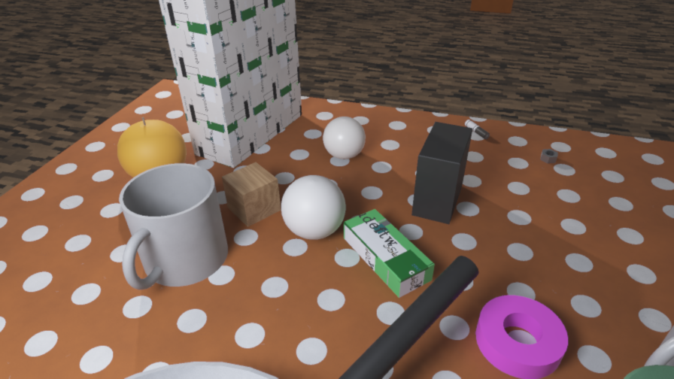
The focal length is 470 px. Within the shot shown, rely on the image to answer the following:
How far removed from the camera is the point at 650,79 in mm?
2383

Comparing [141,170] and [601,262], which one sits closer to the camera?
[601,262]

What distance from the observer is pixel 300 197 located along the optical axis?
47.7cm

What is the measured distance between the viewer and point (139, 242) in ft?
1.348

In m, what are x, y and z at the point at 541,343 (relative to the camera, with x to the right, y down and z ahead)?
(0.168, 0.126, 0.389)

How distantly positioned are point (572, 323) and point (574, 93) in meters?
2.136

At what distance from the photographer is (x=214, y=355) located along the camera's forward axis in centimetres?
40.4

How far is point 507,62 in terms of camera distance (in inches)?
101.18

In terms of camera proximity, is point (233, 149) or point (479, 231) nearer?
point (479, 231)

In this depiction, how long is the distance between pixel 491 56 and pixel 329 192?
245.4cm

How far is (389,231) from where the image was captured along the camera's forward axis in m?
0.491

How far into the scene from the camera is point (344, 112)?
2.464ft

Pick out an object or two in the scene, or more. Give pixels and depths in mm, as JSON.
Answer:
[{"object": "ball", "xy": [313, 207], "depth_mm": 473}, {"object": "battery", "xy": [477, 129], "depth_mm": 687}, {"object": "box", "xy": [388, 253], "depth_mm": 465}]

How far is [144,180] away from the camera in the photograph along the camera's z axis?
472 millimetres

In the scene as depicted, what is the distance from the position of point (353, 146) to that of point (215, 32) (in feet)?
0.701

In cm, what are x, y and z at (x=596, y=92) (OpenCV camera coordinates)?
(124.7, -46.9, 227.4)

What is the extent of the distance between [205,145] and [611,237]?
50.1 cm

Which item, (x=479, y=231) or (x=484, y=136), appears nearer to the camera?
(x=479, y=231)
